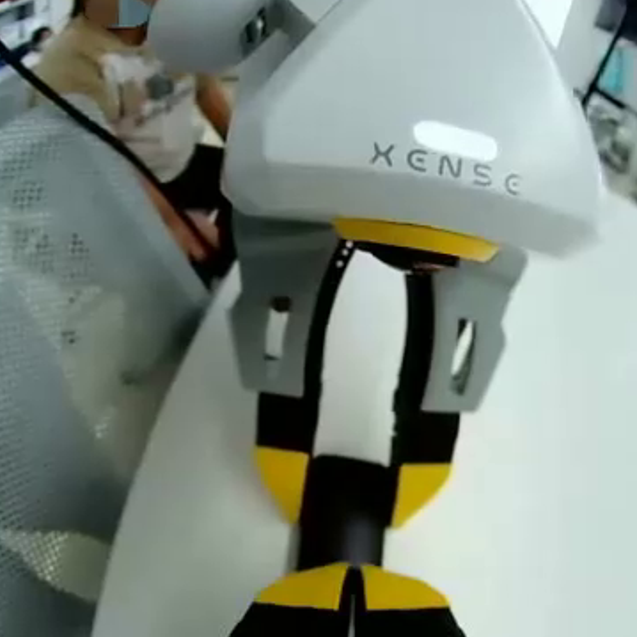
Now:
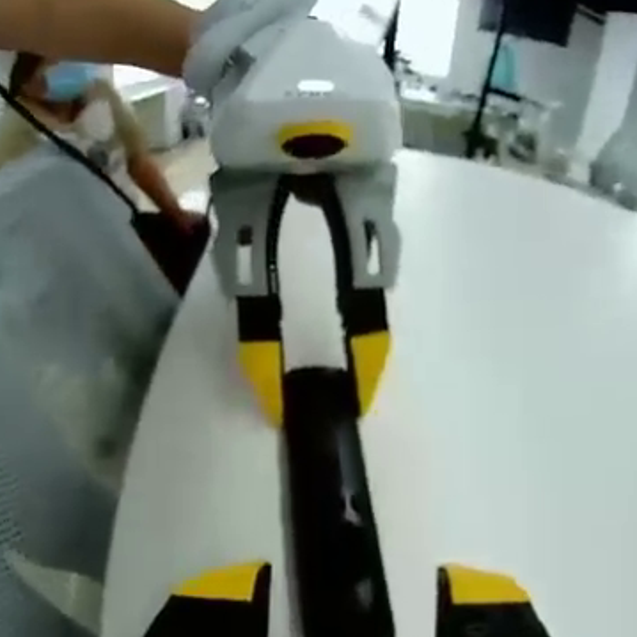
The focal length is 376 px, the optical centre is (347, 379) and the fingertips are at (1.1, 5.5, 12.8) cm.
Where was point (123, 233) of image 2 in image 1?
[142, 222]
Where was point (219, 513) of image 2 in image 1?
[213, 606]
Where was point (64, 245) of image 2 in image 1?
[76, 224]
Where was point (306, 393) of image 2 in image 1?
[330, 496]
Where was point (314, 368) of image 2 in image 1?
[350, 458]
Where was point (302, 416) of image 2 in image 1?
[320, 517]
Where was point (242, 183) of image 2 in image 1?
[283, 231]
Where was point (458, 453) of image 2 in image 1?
[482, 586]
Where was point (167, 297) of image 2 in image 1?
[194, 295]
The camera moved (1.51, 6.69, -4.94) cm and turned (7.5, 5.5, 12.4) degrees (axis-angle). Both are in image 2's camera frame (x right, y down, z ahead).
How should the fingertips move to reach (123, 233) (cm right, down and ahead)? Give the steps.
In image 1: (142, 222)
Lens distortion: too large to triangulate
Estimated depth ≈ 22.4 cm
Right of the camera ≈ -16.4 cm
Down from the camera ≈ -10.7 cm
Offset = (right, down, depth) − fingertips = (-16.4, -10.7, 22.4) − (1.1, 5.5, 12.8) = (-17.5, -16.2, 9.6) cm
Would closing now pinch that exact spot? no
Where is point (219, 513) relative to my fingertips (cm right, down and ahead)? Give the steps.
In image 1: (213, 606)
Lens distortion: too large to triangulate
Estimated depth ≈ 17.1 cm
Right of the camera ≈ -6.4 cm
Down from the camera ≈ 6.7 cm
Offset = (right, down, depth) − fingertips = (-6.4, 6.7, 17.1) − (1.1, 5.5, 12.8) = (-7.5, 1.2, 4.3) cm
Would closing now pinch that exact spot? no
